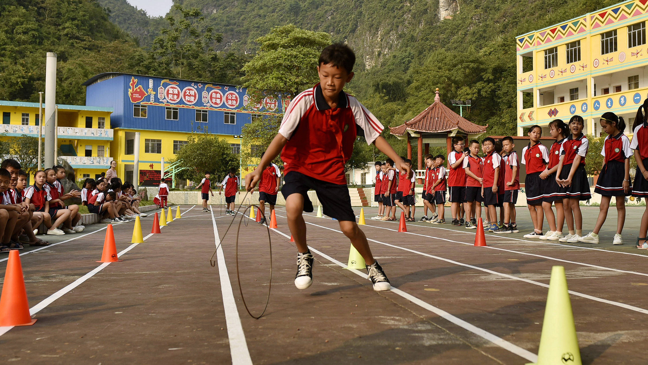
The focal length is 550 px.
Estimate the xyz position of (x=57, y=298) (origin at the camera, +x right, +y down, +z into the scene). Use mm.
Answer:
(-2407, 1045, 4973)

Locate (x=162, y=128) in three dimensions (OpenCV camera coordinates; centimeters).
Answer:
(-1710, -571, 5847)

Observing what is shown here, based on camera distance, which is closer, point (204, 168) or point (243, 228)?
point (243, 228)

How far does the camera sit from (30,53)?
70875mm

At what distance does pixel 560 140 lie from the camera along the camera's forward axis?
1004 cm

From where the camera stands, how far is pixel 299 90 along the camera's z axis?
43.9 meters

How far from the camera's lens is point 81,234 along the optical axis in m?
12.6

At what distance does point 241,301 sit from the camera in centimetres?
478

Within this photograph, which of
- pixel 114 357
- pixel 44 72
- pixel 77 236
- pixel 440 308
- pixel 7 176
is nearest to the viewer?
pixel 114 357

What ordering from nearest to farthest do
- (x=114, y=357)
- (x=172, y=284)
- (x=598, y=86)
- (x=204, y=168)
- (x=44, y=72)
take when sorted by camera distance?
1. (x=114, y=357)
2. (x=172, y=284)
3. (x=598, y=86)
4. (x=204, y=168)
5. (x=44, y=72)

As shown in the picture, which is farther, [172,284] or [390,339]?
[172,284]

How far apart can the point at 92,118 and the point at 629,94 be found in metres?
49.2

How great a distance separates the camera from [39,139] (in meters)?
28.8

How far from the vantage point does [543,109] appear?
143 ft

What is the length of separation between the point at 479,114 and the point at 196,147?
105ft

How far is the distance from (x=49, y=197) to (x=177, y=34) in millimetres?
67266

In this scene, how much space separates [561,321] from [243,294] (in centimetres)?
299

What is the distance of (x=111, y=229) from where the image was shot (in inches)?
299

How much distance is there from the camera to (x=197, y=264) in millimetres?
7250

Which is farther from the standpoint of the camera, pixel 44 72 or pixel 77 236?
pixel 44 72

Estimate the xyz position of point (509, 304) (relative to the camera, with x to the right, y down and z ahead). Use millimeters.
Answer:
(1531, 1003, 4547)

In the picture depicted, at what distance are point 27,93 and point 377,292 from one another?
72.7m

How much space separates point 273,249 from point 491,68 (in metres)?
57.1
